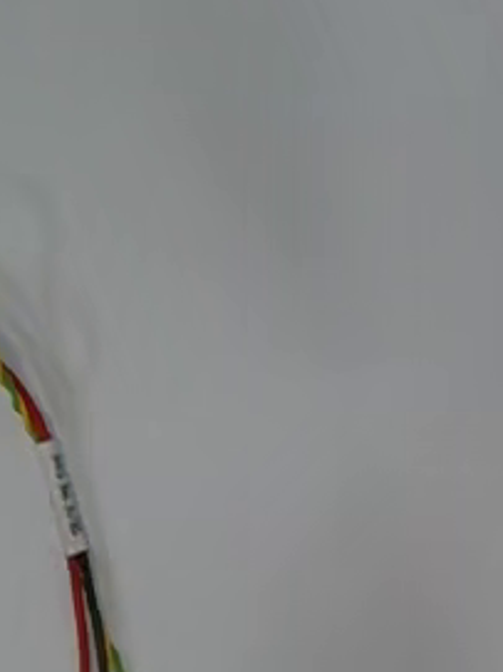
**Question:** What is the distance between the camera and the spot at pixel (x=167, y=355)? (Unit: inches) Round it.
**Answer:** 7

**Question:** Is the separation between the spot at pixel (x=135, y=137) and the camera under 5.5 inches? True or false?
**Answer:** False

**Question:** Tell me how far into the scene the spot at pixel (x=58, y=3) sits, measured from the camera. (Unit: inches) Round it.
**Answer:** 7

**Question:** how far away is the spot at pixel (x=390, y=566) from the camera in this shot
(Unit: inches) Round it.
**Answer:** 7

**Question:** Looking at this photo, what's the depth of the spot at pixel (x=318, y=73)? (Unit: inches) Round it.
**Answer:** 7

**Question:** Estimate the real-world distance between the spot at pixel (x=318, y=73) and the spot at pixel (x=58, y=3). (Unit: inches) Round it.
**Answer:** 2

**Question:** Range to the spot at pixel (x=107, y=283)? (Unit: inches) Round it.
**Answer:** 7

